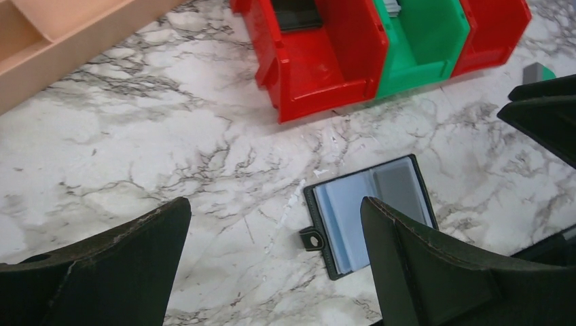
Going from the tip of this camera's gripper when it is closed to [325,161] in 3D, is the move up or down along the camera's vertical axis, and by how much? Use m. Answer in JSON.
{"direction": "up", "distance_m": 0.024}

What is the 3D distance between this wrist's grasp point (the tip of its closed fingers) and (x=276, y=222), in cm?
16.0

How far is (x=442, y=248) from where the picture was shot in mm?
81

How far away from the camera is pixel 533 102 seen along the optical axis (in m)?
0.23

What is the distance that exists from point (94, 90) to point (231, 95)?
126 mm

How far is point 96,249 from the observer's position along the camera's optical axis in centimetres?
8.1

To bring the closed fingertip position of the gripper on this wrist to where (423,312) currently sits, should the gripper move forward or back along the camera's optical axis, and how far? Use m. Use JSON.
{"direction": "back", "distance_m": 0.066}

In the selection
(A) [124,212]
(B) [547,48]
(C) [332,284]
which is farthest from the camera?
(B) [547,48]

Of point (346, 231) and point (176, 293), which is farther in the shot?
point (346, 231)

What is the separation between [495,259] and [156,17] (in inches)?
13.42

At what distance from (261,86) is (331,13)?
0.397 ft

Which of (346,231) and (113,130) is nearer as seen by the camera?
(113,130)

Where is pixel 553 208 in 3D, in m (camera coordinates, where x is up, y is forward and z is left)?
(-0.065, 0.446, -0.403)

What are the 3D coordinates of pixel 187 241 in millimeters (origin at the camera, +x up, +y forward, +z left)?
(-70, 274, 97)

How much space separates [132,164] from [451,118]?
1.314ft

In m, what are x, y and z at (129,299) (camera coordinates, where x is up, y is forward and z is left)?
(-0.041, 0.090, 0.050)

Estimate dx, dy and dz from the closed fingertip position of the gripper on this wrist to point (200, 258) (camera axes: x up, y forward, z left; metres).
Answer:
(-0.068, 0.126, 0.077)

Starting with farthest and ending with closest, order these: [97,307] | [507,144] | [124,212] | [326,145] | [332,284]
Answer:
[507,144] → [326,145] → [332,284] → [124,212] → [97,307]

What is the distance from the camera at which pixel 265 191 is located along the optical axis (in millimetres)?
306

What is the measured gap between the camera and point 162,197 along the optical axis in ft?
0.90

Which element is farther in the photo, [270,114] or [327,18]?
[327,18]

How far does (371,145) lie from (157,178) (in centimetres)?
24.1

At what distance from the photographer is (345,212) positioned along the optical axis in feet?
1.04

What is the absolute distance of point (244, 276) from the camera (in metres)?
0.28

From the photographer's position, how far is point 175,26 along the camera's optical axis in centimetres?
30.4

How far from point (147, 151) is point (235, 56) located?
0.14 metres

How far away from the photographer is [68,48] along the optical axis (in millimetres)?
242
